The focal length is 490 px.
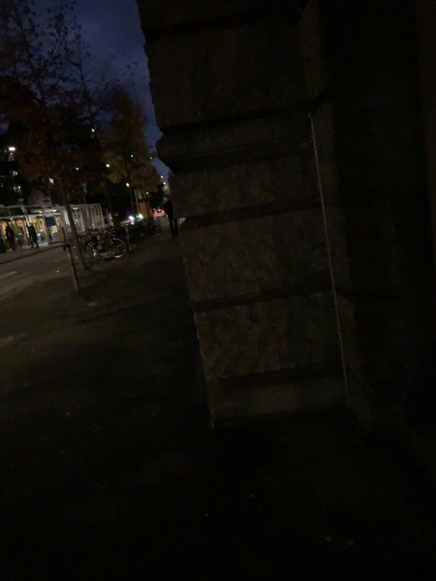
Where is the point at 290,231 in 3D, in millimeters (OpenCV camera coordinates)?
(430, -307, 2828)

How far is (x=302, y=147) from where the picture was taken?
8.97 ft

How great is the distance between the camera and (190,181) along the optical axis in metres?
2.76

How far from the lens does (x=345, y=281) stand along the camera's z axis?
2.58 m

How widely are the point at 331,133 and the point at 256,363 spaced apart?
55.2 inches

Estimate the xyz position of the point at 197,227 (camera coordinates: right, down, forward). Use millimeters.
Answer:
(-112, -330, 2797)

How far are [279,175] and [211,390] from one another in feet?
4.50

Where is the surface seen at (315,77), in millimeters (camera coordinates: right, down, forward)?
(538, -1129, 2646)

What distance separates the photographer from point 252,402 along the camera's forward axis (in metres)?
3.03

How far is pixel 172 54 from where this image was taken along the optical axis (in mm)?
2646

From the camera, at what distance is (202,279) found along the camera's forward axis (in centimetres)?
285

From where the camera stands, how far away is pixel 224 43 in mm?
2637

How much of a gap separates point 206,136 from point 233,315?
3.45ft

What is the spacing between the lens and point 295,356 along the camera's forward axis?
2.98 m

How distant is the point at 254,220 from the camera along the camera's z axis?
280 centimetres
